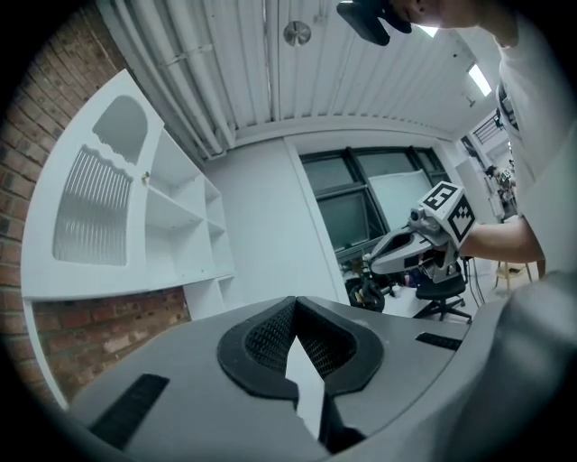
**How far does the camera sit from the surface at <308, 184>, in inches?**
58.8

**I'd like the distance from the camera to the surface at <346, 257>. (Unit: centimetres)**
160.3

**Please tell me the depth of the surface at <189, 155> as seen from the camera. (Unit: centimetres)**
113.4

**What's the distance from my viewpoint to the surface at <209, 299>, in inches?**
24.1

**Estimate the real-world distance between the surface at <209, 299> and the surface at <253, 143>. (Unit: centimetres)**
178.8

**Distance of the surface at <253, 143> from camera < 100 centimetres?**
no

